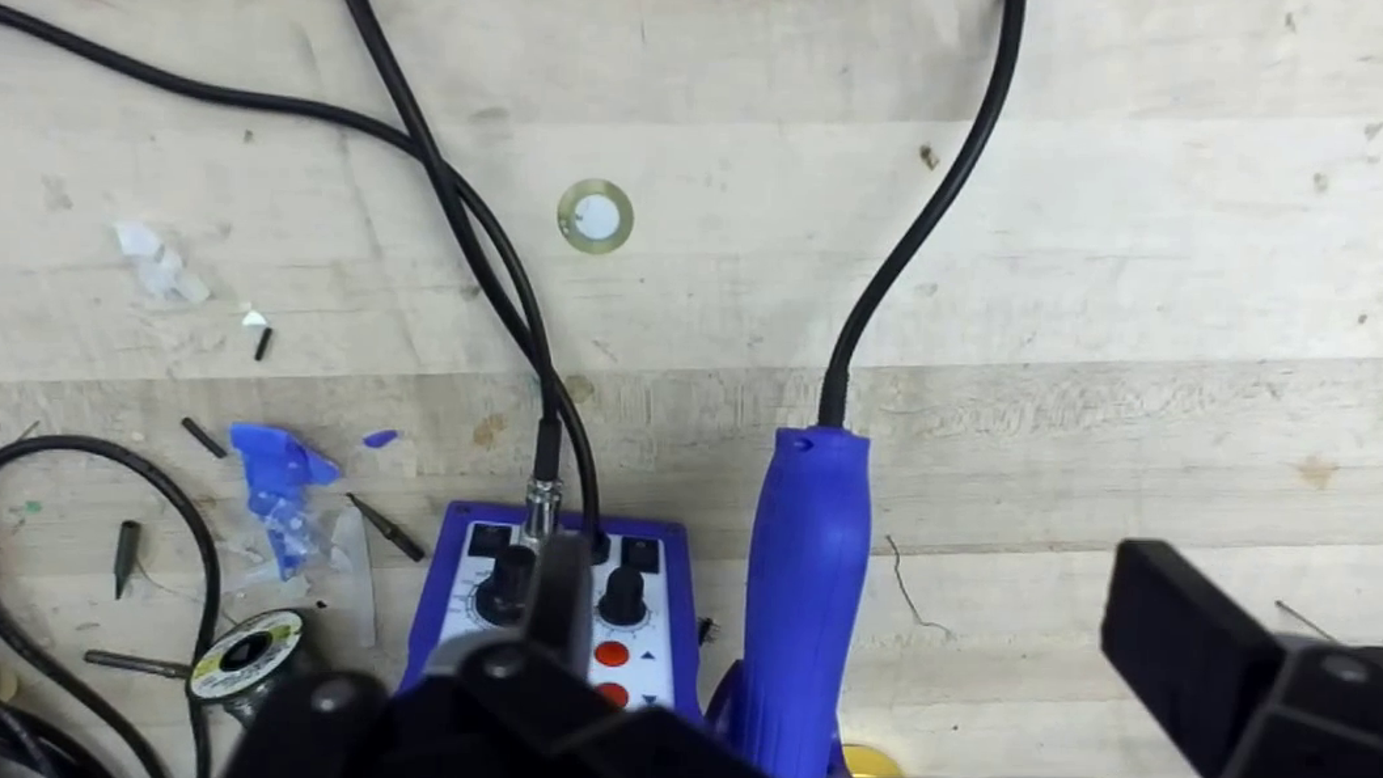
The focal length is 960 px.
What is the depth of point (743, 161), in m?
0.333
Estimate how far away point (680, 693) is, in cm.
32.4
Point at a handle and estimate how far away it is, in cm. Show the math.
Position in the image: (808, 552)
Endpoints: (748, 596), (855, 616)
Size in the image = sqrt((855 - 748)^2 + (616 - 596)^2) = 109 px
True size ≈ 3.6 cm
Distance = focal length * true size / size in the image = 960 * 3.6 / 109 = 31.7 cm
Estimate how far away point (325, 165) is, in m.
0.329
